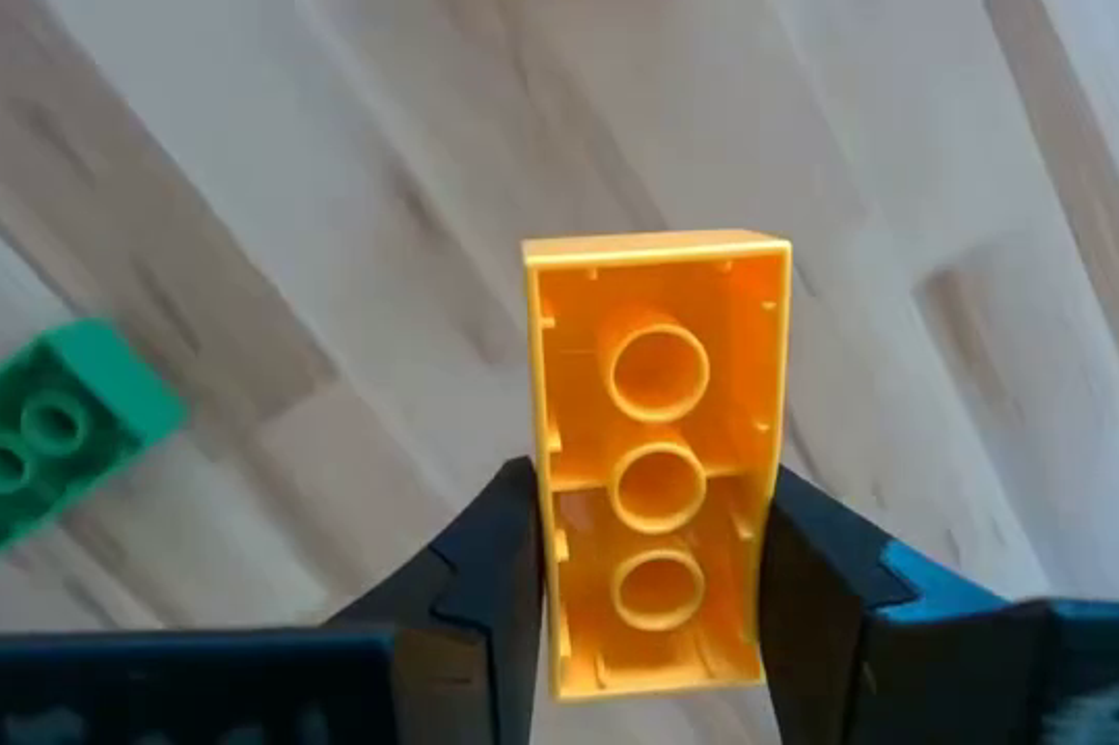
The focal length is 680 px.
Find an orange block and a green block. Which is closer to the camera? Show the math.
Orange block: at (654, 306), depth ≈ 8.5 cm
Green block: at (55, 422), depth ≈ 14.9 cm
Depths: 8.5 < 14.9
Closer to the camera: orange block
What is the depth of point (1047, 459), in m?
0.200
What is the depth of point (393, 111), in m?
0.154
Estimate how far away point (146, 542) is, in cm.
18.0
